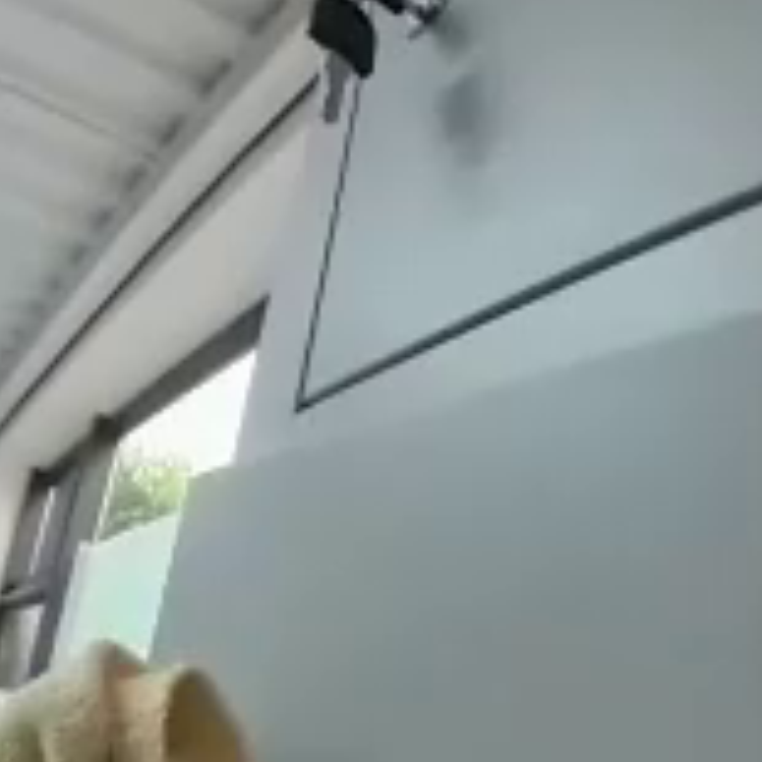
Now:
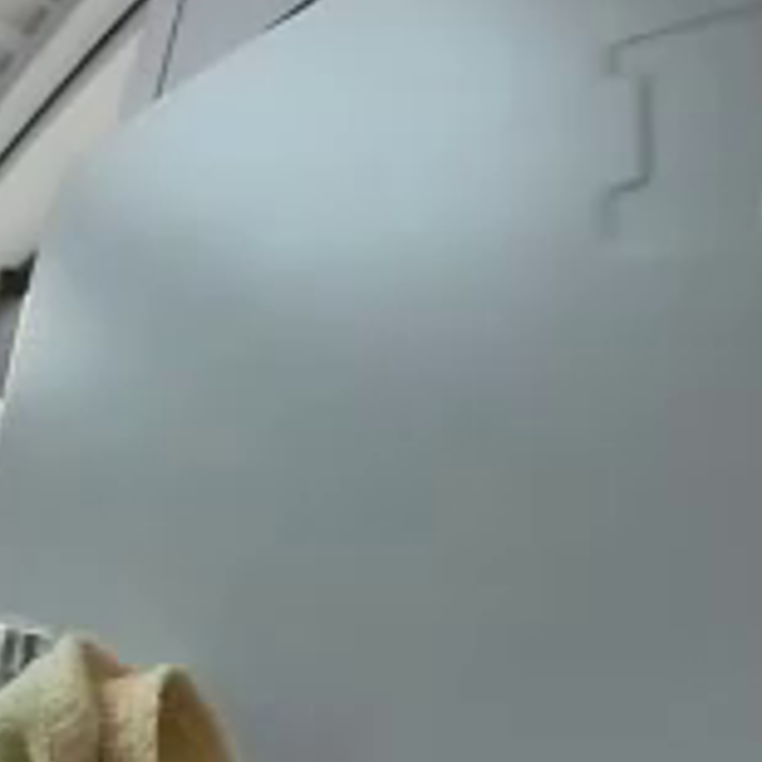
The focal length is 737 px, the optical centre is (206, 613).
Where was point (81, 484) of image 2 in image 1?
out of view
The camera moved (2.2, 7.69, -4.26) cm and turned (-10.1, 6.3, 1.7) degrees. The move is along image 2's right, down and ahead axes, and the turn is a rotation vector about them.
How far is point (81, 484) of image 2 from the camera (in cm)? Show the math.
Same point in image 1: out of view, so can't triangulate
Depth by eye ≈ 19.9 cm
